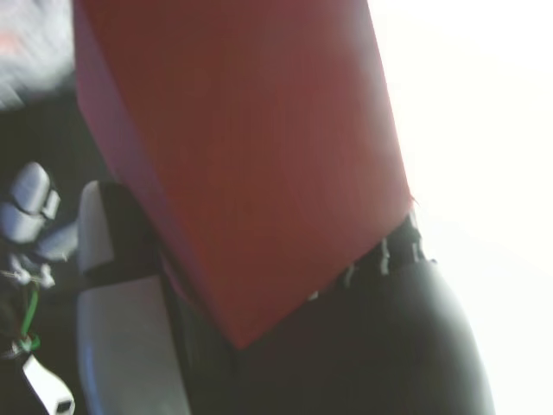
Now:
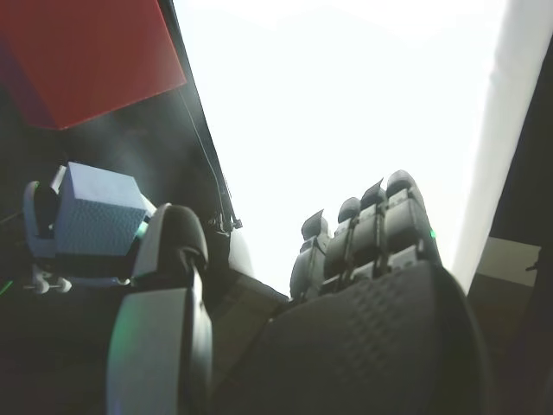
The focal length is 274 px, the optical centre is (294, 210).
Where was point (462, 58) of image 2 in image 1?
out of view
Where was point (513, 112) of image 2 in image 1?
out of view
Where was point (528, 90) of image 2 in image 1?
out of view
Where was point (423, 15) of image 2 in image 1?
out of view
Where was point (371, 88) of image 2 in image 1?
[529, 107]
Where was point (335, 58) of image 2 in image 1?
[469, 72]
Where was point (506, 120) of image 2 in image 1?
out of view
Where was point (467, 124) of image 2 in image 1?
out of view
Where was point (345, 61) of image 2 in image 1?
[484, 74]
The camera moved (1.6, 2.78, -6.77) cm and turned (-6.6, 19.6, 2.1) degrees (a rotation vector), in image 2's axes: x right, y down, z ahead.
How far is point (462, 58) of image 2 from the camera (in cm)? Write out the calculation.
In image 1: out of view, so can't triangulate
Estimated depth ≈ 26.4 cm
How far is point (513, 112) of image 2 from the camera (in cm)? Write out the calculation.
In image 1: out of view, so can't triangulate
Estimated depth ≈ 27.0 cm
